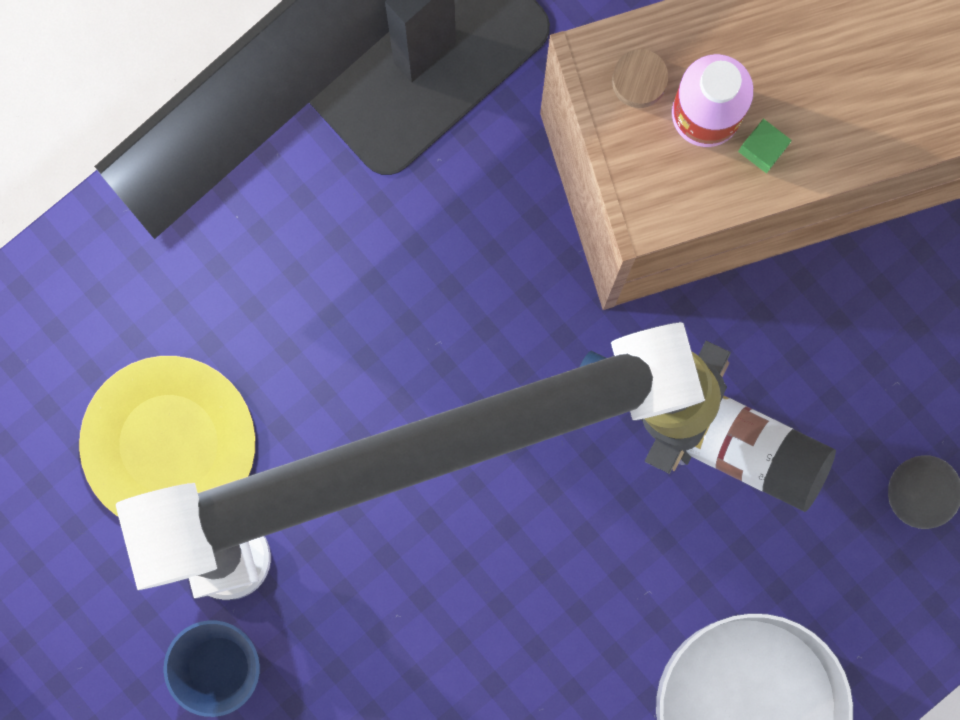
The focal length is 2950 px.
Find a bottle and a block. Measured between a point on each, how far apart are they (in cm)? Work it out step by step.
Bottle: pixel (712, 100), depth ≈ 224.2 cm
Block: pixel (764, 145), depth ≈ 234.1 cm
Offset across the image ≈ 5.6 cm
Depth offset = 234.1 − 224.2 = 9.9 cm
Straight-line distance = √(offset across the image² + depth offset²) = √(5.6² + 9.9²) = 11.4 cm
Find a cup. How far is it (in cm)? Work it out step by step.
Location: (211, 668)
Opposite edges: (164, 668), (258, 668)
Size in the image = 258 − 164 = 94 px
True size ≈ 8.5 cm
Distance = focal length × true size ÷ size in the image = 2950 × 8.5 ÷ 94 = 266.8 cm
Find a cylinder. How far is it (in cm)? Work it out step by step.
Location: (640, 78)
Opposite edges: (640, 49), (640, 107)
Size in the image = 107 − 49 = 58 px
True size ≈ 4.7 cm
Distance = focal length × true size ÷ size in the image = 2950 × 4.7 ÷ 58 = 239.1 cm
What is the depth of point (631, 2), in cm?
275.0
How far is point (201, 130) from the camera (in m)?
2.351
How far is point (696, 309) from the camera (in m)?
2.724
